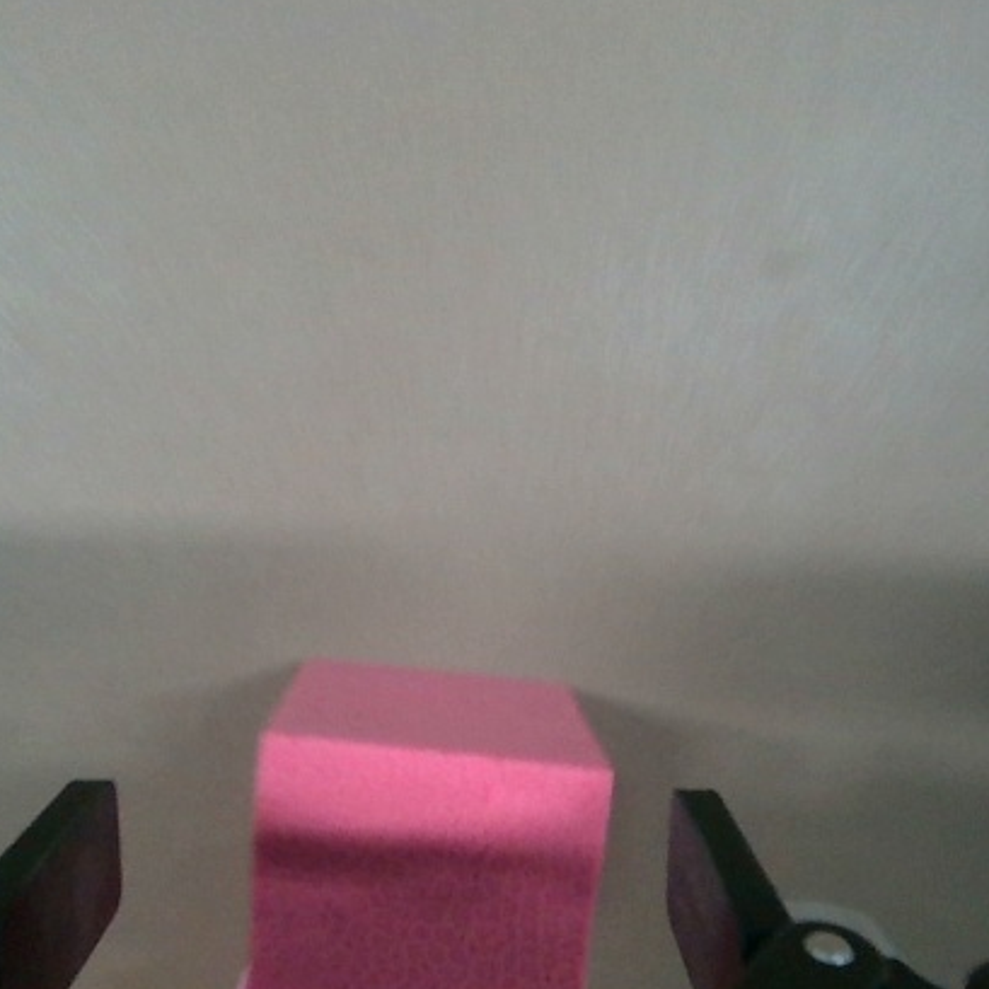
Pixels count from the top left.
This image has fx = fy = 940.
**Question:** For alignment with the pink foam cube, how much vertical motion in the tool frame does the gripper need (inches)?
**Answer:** up: 0.4

